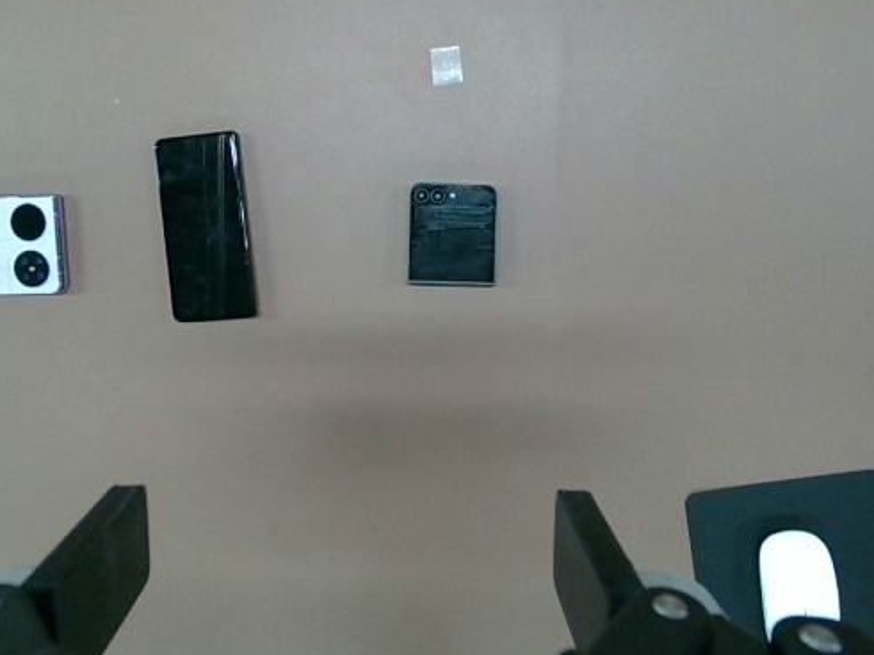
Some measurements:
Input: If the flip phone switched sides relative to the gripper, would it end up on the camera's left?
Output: yes
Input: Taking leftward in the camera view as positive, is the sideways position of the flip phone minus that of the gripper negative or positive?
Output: negative
